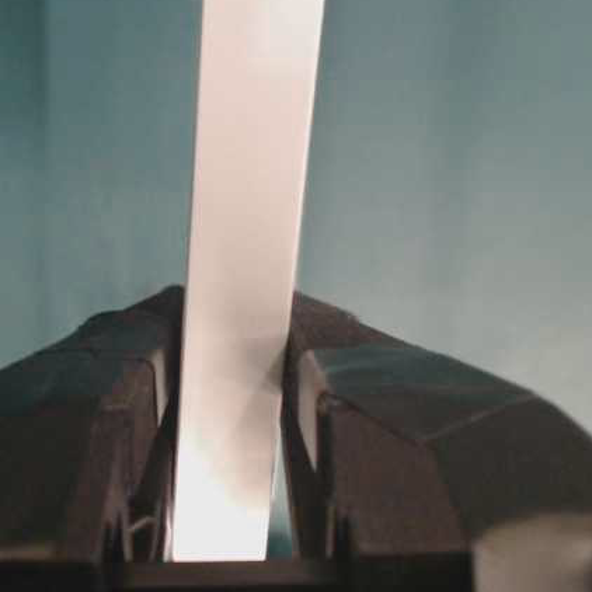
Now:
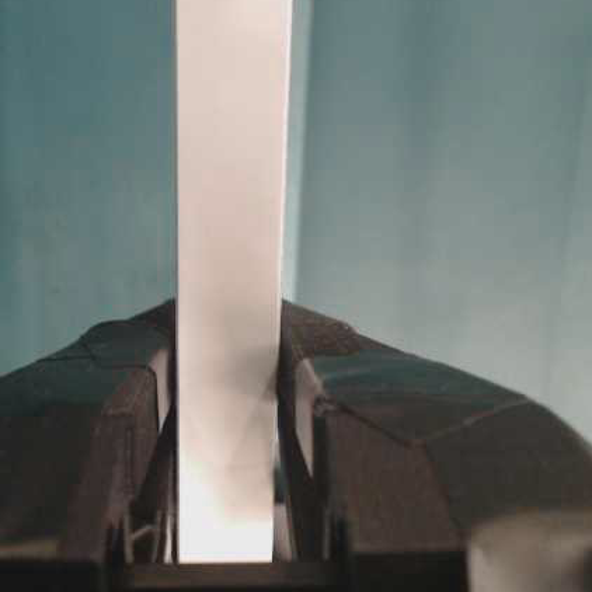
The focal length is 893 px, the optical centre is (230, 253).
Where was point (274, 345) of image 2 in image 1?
moved
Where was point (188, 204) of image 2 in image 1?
moved
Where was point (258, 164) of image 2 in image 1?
moved
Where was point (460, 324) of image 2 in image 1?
[504, 350]
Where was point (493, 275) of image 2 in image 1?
[546, 289]
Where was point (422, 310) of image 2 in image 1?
[456, 332]
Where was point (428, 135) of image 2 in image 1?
[470, 109]
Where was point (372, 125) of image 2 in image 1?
[398, 96]
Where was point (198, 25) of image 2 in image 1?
moved
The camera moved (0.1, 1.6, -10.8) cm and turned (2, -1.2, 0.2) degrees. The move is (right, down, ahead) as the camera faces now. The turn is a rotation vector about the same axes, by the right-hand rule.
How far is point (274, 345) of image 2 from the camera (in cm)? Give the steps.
Same point in image 1: it moved, so can't triangulate
Depth ≈ 12.8 cm
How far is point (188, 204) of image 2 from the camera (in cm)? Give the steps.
Same point in image 1: it moved, so can't triangulate
Depth ≈ 12.3 cm
